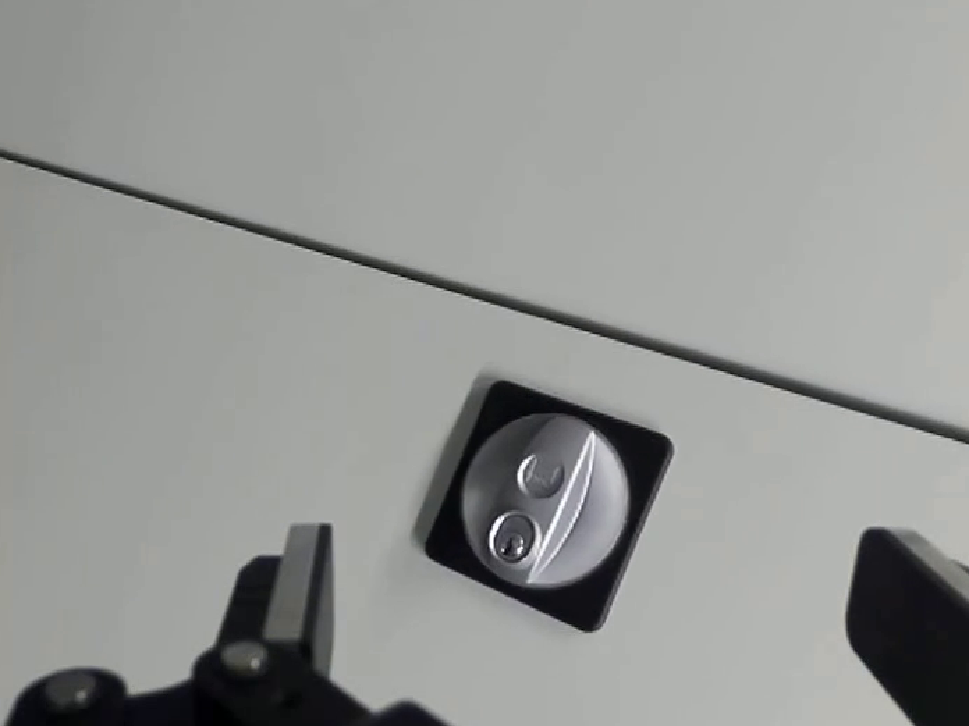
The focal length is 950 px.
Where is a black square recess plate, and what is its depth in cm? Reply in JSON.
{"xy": [577, 600], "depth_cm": 38.9}
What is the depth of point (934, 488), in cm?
34.6
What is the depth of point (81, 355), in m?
0.548
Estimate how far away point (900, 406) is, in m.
0.359
